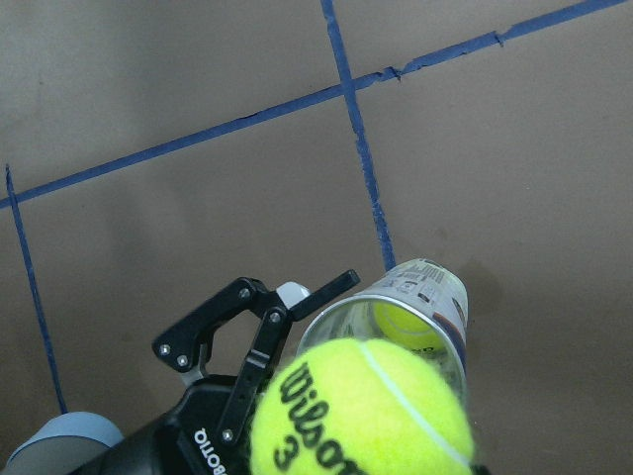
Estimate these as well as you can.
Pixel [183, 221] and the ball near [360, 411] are 0.368 m apart.
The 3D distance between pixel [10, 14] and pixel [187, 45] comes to 0.228 m.
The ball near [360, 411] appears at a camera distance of 0.126 m.
